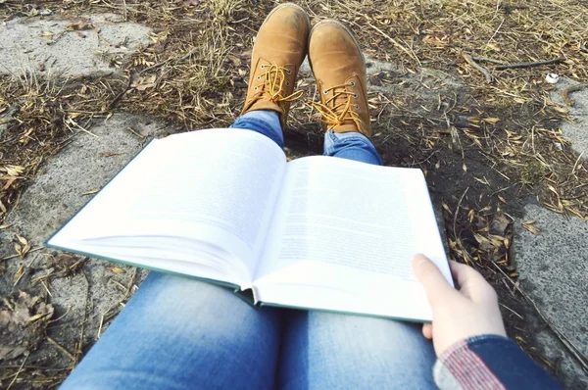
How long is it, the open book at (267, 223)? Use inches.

Approximately 13.4 in.

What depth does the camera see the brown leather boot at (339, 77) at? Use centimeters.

Around 91.0 cm.

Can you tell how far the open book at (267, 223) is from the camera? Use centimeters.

About 56.4 cm from the camera.

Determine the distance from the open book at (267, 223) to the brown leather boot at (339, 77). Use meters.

Just about 0.419 m.

